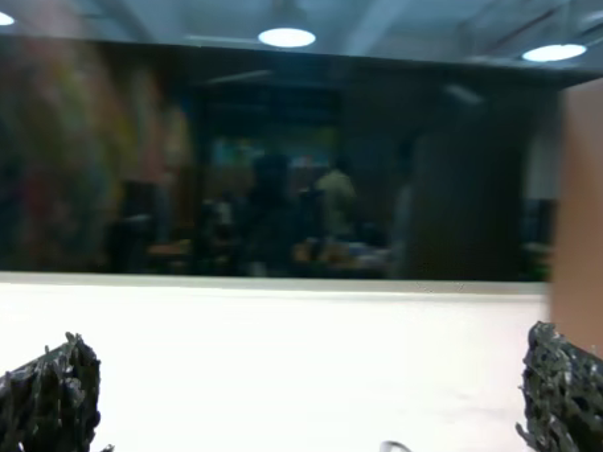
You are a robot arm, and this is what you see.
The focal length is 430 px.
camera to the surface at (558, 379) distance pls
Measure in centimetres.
7.7 cm.
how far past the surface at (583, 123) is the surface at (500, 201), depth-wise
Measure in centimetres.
26.0 cm.
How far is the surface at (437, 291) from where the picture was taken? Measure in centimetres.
83.3 cm.
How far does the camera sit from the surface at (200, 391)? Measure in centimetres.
80.4 cm.
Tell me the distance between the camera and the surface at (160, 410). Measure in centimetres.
80.1 cm.
